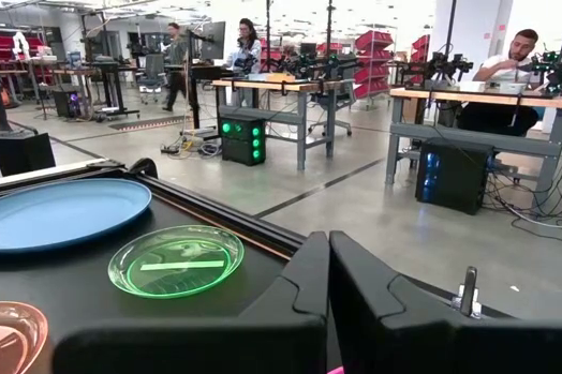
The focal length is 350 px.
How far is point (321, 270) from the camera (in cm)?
7.6
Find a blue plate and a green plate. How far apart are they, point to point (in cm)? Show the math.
Blue plate: at (56, 214), depth ≈ 54.0 cm
Green plate: at (181, 258), depth ≈ 43.4 cm
Difference across the image ≈ 23.5 cm
Depth difference = 54.0 - 43.4 = 10.6 cm
Total distance = √(difference across the image² + depth difference²) = √(23.5² + 10.6²) = 25.8 cm
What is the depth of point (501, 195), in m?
2.960
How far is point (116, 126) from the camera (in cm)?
500.2
